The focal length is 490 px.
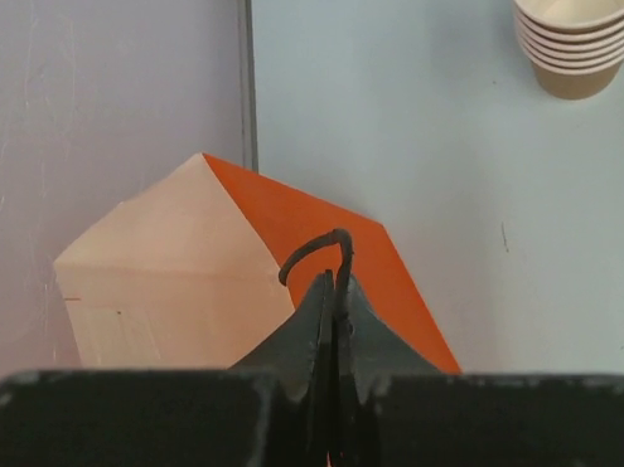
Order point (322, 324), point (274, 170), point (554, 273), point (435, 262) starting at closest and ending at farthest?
point (322, 324)
point (554, 273)
point (435, 262)
point (274, 170)

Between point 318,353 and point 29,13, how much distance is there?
393 millimetres

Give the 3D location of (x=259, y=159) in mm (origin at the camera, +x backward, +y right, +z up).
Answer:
(-548, -58, 82)

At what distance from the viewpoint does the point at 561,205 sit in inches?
15.93

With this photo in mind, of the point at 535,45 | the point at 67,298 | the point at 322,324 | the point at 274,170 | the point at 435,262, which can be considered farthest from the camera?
the point at 274,170

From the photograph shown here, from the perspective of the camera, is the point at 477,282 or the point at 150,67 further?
the point at 150,67

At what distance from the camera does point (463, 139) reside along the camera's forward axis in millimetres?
450

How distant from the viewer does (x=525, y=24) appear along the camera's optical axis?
0.312 m

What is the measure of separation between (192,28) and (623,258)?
483 millimetres

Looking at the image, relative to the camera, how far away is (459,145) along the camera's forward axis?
45.0cm

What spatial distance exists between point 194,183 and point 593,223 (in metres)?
0.325

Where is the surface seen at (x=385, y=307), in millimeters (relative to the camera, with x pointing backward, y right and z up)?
(-334, 50, -50)

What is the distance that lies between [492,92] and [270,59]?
253 millimetres

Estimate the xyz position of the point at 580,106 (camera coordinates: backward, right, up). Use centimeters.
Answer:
(-40.7, 23.2, 11.0)

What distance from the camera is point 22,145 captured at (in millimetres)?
349

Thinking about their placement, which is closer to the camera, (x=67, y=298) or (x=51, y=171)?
(x=67, y=298)

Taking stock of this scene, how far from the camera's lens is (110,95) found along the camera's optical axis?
1.397 feet

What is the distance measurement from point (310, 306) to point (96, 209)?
335 millimetres

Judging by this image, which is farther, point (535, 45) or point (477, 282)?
point (477, 282)

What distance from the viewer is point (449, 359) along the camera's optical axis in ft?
1.340

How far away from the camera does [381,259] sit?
1.311ft

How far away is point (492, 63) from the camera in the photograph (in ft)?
1.465

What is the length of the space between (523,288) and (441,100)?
192 mm
